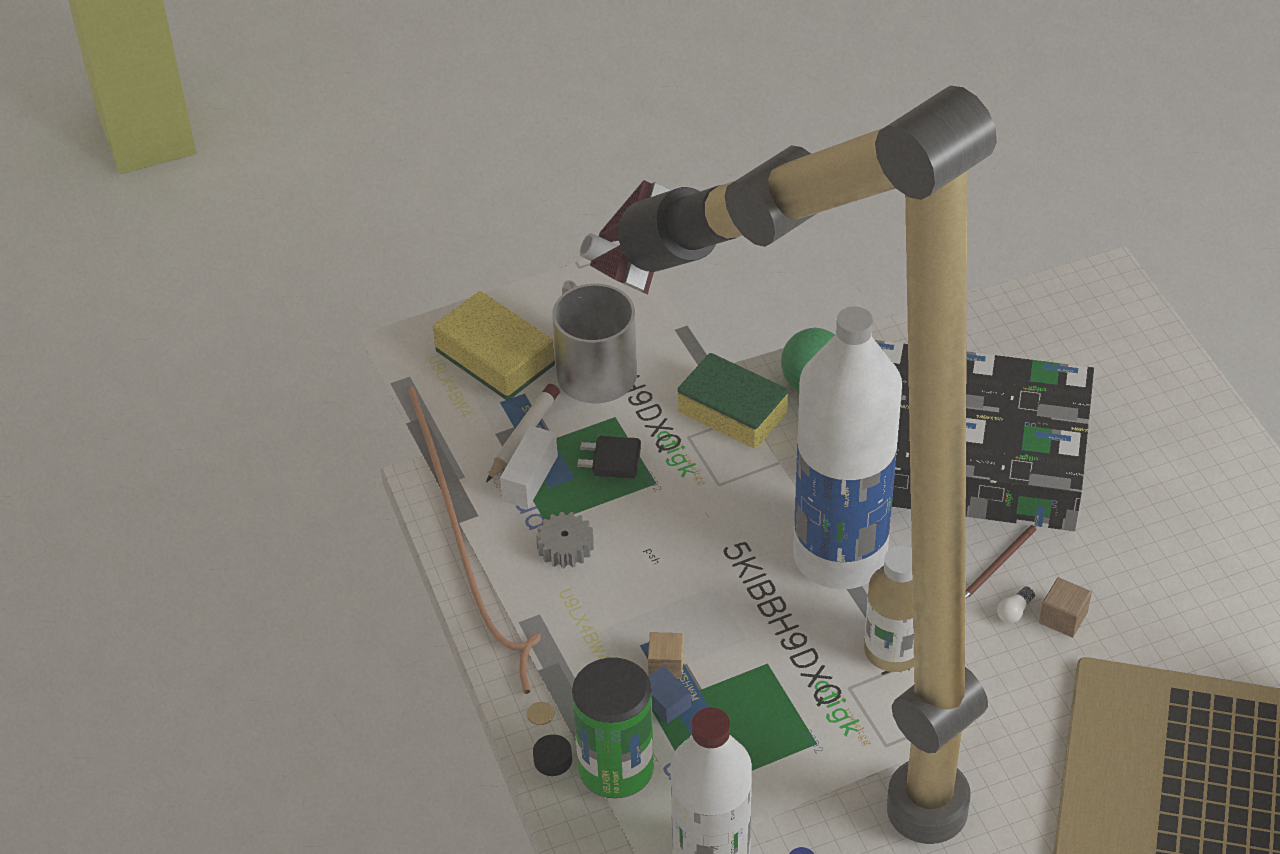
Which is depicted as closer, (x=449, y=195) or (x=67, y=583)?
(x=67, y=583)

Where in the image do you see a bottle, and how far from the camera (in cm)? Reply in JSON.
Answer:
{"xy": [891, 613], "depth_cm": 205.2}

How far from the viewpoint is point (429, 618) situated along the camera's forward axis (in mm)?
3181

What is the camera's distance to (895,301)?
140.19 inches

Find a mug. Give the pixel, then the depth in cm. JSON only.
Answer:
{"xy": [594, 342], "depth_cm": 227.6}

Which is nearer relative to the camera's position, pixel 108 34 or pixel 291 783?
pixel 291 783

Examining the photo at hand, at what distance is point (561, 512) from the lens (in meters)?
2.224

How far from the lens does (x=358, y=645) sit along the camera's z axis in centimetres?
315.4

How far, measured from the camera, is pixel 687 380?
2.311 metres

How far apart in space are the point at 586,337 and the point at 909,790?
629 mm

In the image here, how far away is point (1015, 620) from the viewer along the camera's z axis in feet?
7.017

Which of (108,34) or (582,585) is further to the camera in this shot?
(108,34)

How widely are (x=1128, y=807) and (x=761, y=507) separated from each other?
458mm

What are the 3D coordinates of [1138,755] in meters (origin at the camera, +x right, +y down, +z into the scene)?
(0.430, 0.284, 2.037)

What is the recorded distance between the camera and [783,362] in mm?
2319

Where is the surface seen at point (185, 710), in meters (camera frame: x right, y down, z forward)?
(-0.595, 0.371, 3.090)

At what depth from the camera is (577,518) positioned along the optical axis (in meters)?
2.218

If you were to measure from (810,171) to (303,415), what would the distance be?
1.917m

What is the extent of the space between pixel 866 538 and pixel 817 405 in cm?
17.5
